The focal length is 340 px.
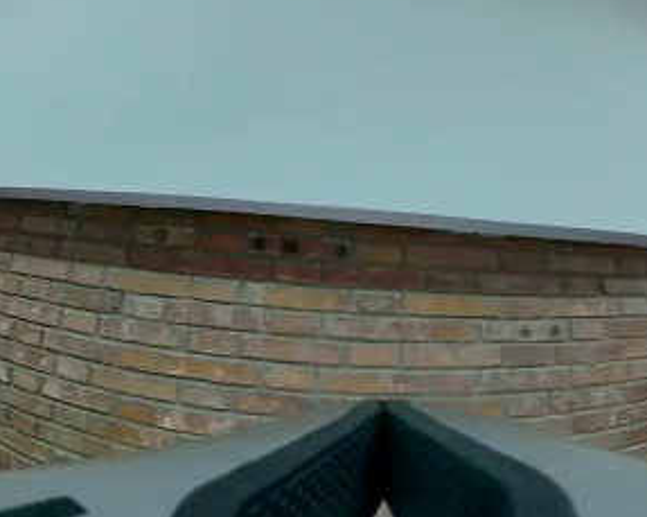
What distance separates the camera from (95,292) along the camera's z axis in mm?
791

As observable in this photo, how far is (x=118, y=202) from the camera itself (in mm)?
734

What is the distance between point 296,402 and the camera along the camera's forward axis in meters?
0.71

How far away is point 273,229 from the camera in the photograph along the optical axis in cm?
78.9

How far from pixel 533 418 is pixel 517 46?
0.95 m

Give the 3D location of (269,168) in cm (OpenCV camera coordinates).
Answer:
(-11.2, -18.0, 67.9)

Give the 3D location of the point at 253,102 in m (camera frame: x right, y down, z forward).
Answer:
(-0.164, -0.341, 0.717)

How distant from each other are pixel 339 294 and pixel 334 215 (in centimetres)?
17.8

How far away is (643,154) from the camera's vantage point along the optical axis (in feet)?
2.04

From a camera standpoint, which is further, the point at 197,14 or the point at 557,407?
the point at 197,14

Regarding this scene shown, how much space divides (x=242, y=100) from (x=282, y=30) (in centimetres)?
23.5

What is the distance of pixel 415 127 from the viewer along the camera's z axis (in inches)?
26.59

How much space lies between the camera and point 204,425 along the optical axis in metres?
0.72

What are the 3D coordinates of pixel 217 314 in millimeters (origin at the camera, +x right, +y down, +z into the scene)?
(-236, 126, 762)

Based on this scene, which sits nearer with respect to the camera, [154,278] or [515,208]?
[515,208]

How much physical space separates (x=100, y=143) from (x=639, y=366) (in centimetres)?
144.9

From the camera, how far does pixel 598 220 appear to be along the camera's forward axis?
1.971 feet

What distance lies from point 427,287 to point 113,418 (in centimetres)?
78.7

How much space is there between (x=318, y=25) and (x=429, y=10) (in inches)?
12.16

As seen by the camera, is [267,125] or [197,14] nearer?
[267,125]

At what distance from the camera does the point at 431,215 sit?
2.091ft
